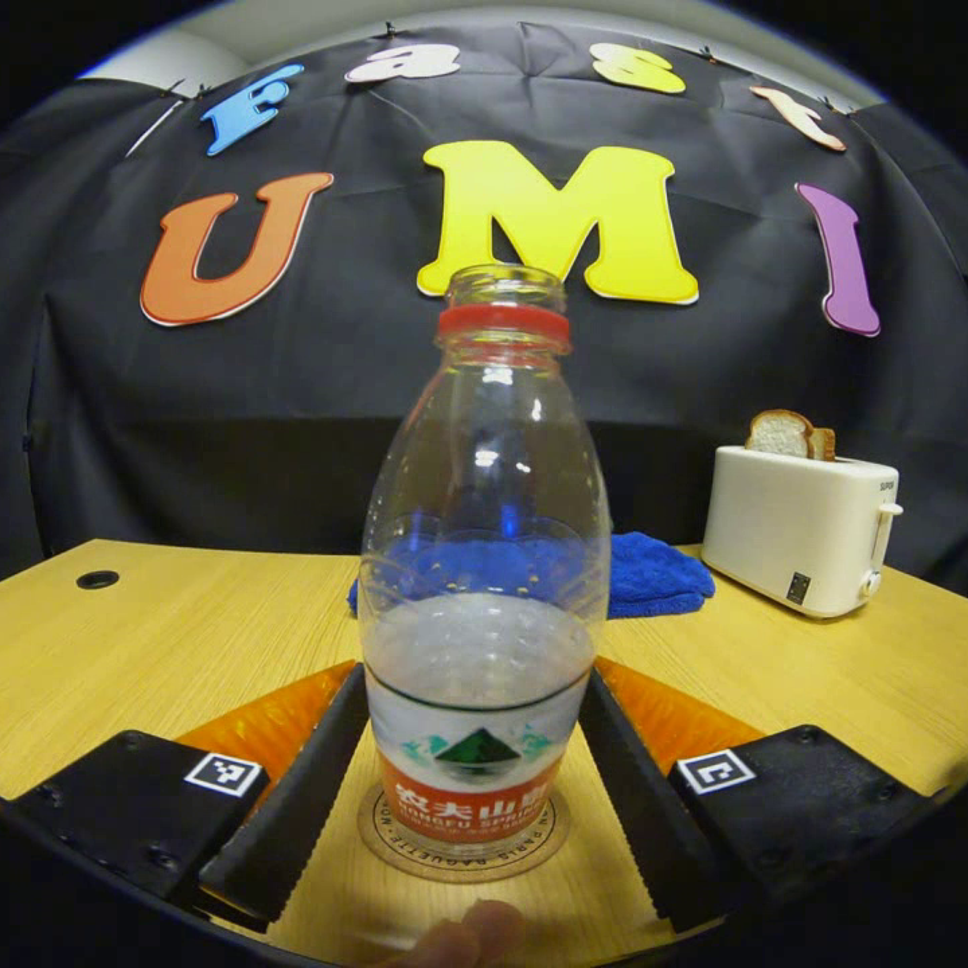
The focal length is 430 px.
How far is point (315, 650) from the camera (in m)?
0.283
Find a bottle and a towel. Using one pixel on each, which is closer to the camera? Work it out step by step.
Bottle: at (486, 529), depth ~ 8.9 cm
Towel: at (659, 580), depth ~ 36.3 cm
Comparison: 8.9 < 36.3
Closer to the camera: bottle
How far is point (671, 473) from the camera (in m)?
0.482
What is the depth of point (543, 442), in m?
0.093
